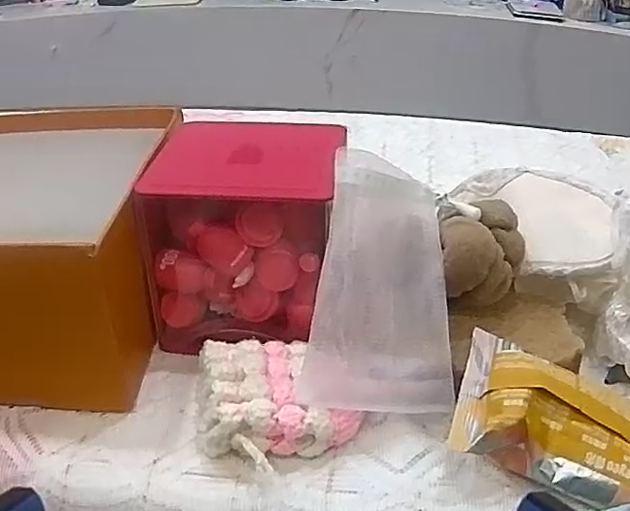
How far away does the point at (317,472) sit from the point where this was shot? [inches] A rough figure will do. Just the number.
15

Report the depth value at the point at (566,276). [inches] A rough figure will do. Just the number.
18

distance the point at (561,320) and the point at (566,276)
[inches] A rough figure will do. Just the number.
1

Work out how much farther the point at (10,143) lies from the camera than the point at (266,391) does. [inches] A rough figure will do. Just the number.
6

How far is the point at (266,391) located from the point at (10,143)? [inches] A rough figure will do. Just the number.
13

Depth reading at the point at (414,62)? [inches] A rough figure will do. Just the number.
75

Guess how far the point at (145,47) is from the lens. [inches] A rough figure will do. Just the number.
79

